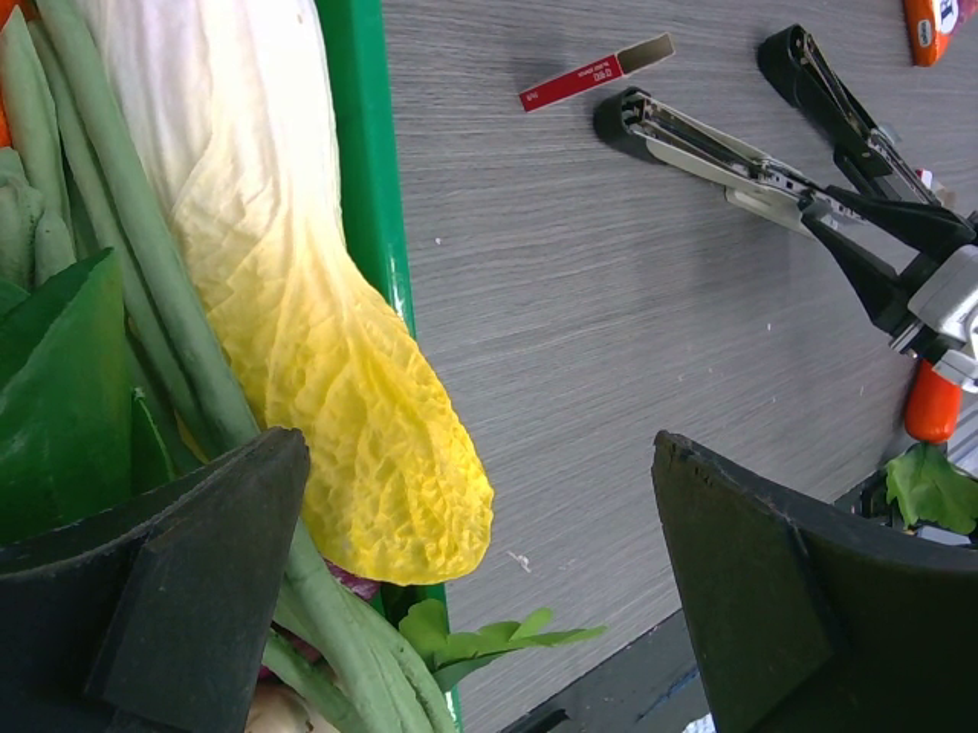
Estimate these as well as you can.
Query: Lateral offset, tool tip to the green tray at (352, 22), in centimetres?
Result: 4.2cm to the left, more or less.
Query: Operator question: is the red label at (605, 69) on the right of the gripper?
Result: yes
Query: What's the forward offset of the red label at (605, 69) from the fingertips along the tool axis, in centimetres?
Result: About 19.1cm, forward only.
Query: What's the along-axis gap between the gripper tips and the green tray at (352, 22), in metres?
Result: 0.135m more.
